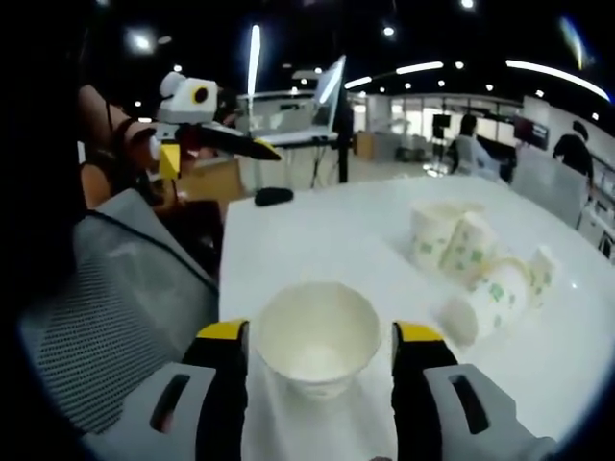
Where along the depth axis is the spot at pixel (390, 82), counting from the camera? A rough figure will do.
Approximately 426cm.
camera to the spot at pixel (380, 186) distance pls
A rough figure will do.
Approximately 58cm.
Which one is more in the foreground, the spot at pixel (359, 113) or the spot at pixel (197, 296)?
The spot at pixel (197, 296).
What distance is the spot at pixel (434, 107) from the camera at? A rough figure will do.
Approximately 405cm.
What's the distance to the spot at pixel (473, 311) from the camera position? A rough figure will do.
Approximately 13cm.
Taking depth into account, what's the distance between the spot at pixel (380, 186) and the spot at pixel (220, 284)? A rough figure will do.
Approximately 51cm.
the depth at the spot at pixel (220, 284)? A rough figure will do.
Approximately 24cm.
